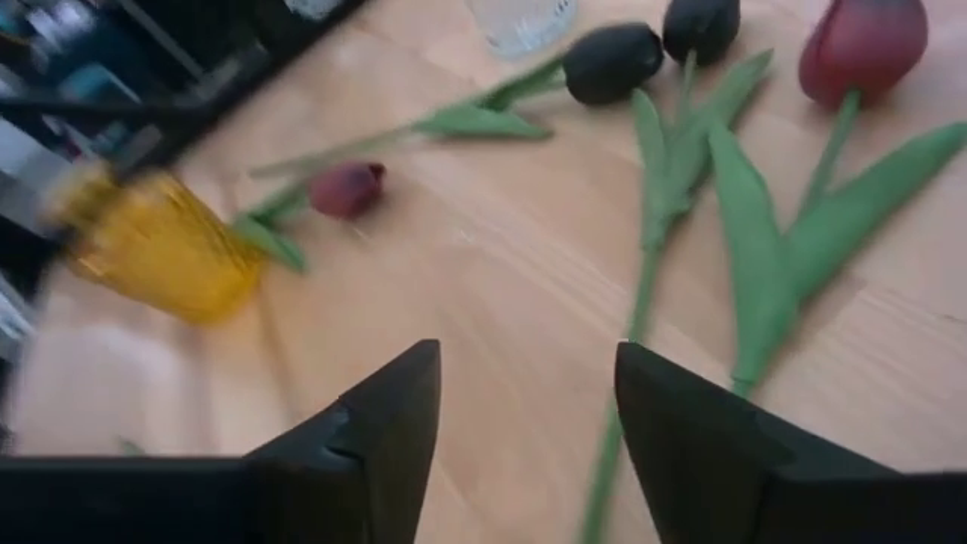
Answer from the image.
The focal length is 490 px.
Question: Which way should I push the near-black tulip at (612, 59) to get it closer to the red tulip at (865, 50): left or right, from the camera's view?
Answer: Right

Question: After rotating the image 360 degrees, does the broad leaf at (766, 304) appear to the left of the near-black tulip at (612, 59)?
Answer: No

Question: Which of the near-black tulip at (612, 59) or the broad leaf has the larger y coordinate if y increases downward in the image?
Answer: The broad leaf

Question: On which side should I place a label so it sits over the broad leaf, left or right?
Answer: Right

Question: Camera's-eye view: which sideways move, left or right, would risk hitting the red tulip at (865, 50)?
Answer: Right

